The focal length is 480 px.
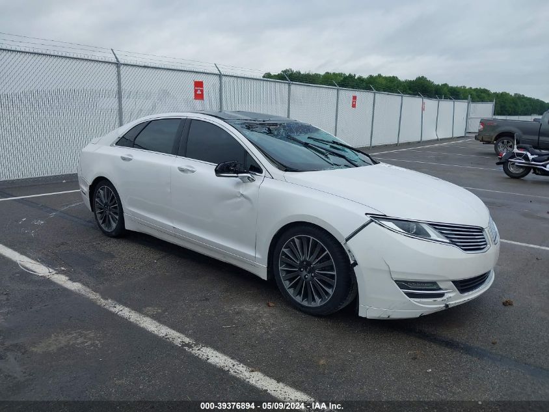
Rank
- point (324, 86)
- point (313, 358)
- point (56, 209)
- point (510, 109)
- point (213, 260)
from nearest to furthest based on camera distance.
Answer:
point (313, 358)
point (213, 260)
point (56, 209)
point (324, 86)
point (510, 109)

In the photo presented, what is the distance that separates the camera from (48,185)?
32.1ft

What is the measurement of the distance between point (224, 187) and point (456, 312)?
2.27 m

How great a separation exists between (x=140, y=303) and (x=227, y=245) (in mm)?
888

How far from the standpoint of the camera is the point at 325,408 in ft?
8.87

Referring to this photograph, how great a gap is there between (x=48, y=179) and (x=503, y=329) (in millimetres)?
9817

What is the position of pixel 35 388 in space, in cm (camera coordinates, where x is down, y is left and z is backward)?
(107, 140, -280)

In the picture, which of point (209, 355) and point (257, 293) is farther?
point (257, 293)

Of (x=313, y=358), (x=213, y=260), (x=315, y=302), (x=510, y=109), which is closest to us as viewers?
(x=313, y=358)

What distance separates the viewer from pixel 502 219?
7.73 m

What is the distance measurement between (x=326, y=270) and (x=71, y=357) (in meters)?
1.89

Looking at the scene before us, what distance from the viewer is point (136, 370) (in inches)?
119

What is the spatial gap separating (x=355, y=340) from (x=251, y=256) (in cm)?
115

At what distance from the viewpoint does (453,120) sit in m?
32.2

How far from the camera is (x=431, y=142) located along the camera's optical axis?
92.3 feet

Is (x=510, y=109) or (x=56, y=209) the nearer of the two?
(x=56, y=209)

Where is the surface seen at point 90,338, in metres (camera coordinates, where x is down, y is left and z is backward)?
(0.95, 1.32, -3.42)

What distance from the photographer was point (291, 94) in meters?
17.0

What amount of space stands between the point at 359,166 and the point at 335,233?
50.4 inches

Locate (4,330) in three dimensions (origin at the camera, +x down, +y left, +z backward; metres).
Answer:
(0.90, 1.96, -3.47)

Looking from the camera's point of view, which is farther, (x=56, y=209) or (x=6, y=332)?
(x=56, y=209)

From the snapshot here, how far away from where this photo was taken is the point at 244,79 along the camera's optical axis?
14.9 m

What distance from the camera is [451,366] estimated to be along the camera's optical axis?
3177 millimetres
